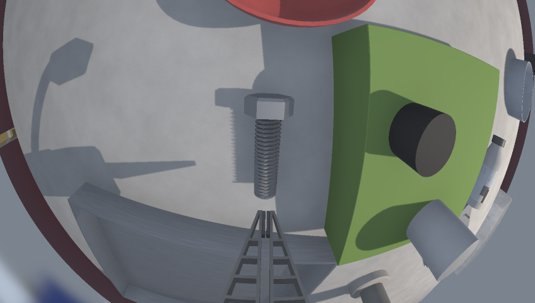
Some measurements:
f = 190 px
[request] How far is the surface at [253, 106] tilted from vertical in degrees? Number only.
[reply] 30
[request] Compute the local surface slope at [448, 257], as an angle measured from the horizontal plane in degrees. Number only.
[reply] 90
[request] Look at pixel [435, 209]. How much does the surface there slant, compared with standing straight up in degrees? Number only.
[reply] 0
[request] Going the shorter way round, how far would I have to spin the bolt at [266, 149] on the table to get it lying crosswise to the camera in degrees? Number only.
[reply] 87
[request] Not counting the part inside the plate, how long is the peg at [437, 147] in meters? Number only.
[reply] 0.027
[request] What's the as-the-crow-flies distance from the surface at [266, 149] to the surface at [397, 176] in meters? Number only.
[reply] 0.102
